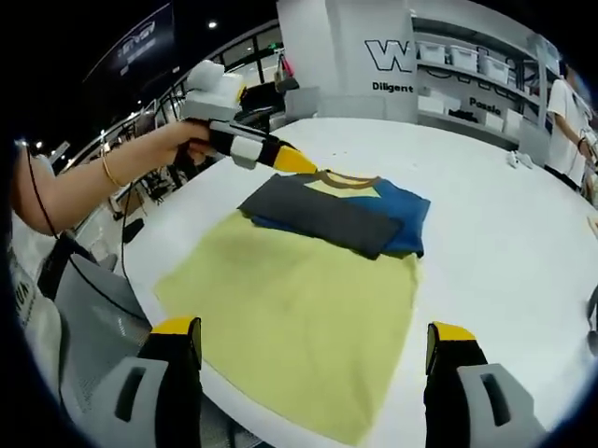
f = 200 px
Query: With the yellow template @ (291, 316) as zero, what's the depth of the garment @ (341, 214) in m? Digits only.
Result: 0.114
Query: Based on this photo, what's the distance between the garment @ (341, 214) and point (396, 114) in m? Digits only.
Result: 2.531
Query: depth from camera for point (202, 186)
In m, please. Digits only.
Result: 0.550
